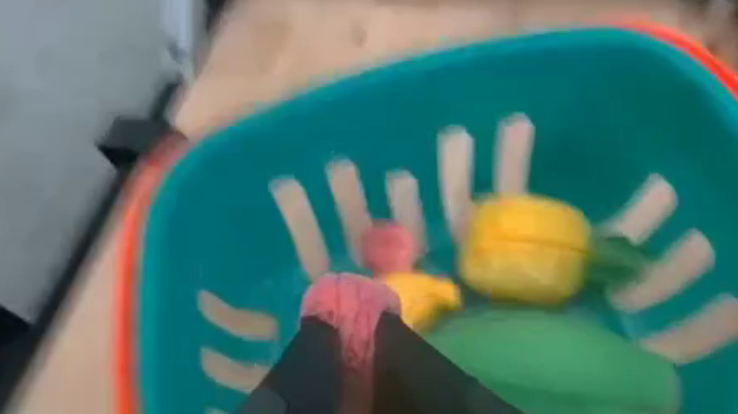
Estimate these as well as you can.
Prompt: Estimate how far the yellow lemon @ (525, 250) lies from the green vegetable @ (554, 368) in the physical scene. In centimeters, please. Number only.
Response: 5.1

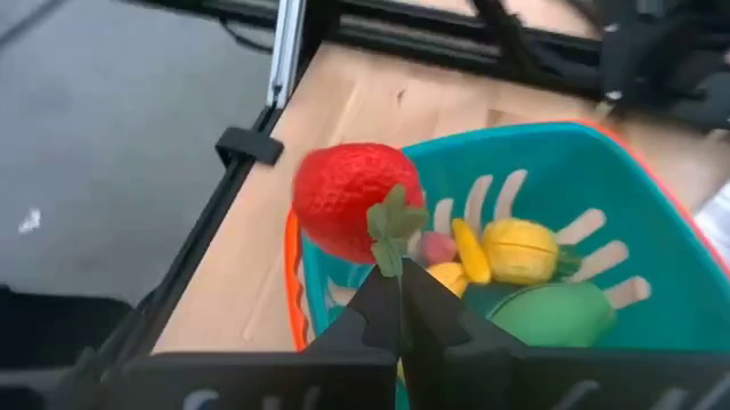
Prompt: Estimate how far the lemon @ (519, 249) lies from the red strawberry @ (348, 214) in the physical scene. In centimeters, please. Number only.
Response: 19.5

